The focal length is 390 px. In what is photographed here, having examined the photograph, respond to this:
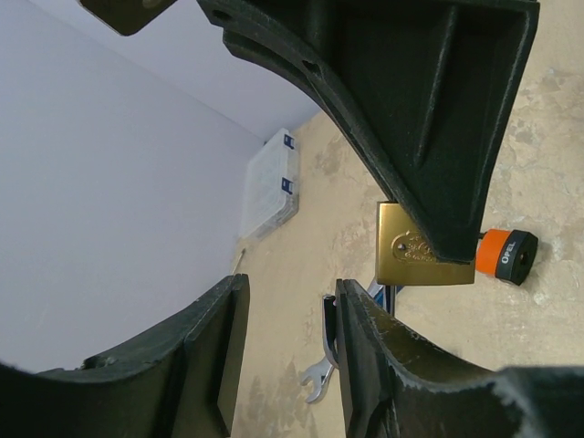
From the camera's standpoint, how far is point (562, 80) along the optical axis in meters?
0.37

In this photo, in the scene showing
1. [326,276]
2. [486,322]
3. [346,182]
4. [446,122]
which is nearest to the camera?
[446,122]

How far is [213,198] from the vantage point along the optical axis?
861mm

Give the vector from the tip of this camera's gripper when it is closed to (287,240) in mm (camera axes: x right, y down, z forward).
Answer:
(-6, 11, 531)

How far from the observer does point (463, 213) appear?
13.0cm

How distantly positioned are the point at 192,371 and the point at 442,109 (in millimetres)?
106

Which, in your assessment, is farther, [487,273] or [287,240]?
[287,240]

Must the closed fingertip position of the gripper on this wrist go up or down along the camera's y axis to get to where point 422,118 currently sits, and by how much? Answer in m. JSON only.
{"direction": "up", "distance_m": 0.058}

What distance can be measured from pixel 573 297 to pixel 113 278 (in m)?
0.67

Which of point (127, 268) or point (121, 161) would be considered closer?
point (127, 268)

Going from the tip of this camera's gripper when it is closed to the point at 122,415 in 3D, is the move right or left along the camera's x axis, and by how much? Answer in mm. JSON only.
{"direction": "left", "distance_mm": 22}

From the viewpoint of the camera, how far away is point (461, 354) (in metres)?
0.35

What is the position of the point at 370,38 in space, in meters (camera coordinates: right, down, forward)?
(0.025, -0.056, 0.122)

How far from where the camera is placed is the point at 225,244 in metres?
0.85

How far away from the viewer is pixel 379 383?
0.06 meters

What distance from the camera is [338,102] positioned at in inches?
4.92

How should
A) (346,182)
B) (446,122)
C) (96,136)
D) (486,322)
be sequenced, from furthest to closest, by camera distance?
(96,136), (346,182), (486,322), (446,122)

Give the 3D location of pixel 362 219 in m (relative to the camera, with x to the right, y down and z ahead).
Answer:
(0.099, 0.001, 0.540)

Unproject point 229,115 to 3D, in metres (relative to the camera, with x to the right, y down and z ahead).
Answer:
(-0.146, -0.244, 0.934)

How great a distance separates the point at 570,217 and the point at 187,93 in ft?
2.61

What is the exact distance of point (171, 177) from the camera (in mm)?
817

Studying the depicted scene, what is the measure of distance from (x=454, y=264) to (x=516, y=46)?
0.07 meters

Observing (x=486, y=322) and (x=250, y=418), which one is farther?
(x=250, y=418)

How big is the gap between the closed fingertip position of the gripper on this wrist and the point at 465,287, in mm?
282

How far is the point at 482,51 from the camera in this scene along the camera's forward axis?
120mm

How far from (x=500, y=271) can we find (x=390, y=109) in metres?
0.26

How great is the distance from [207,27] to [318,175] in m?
0.34
